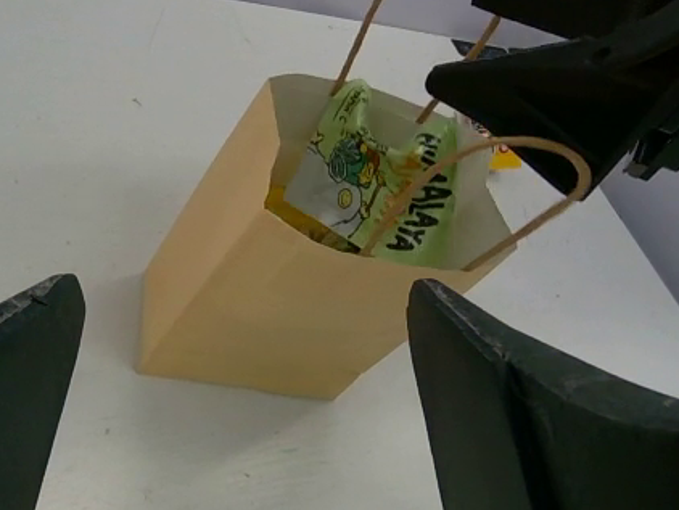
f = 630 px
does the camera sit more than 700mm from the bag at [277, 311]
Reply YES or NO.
NO
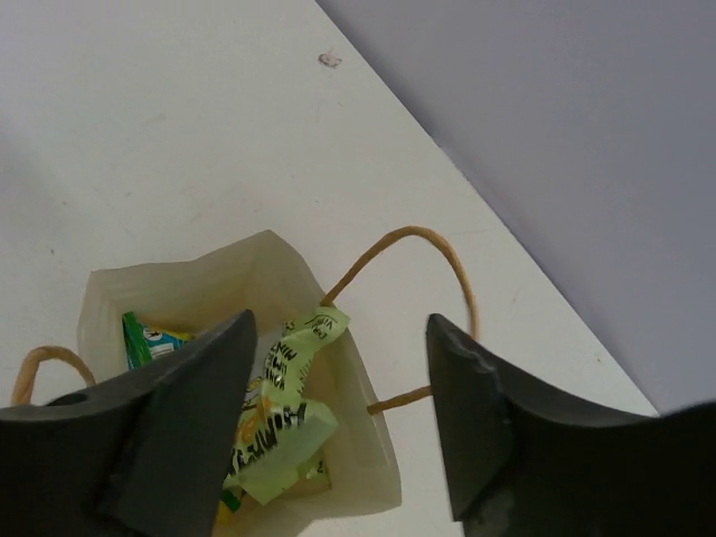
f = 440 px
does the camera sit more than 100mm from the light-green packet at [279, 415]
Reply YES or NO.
YES
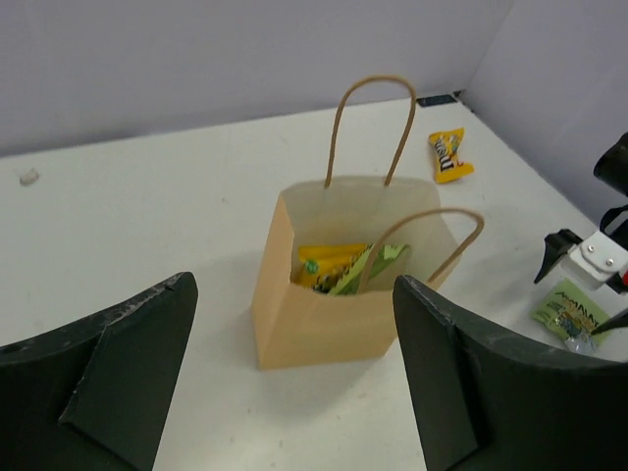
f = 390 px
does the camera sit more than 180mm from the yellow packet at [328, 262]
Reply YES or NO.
YES
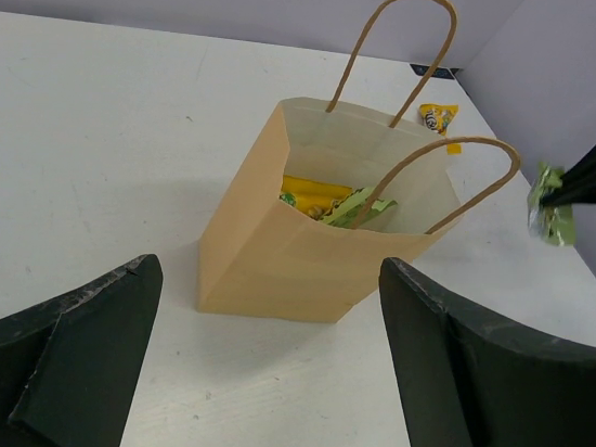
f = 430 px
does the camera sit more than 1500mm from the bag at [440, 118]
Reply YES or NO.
NO
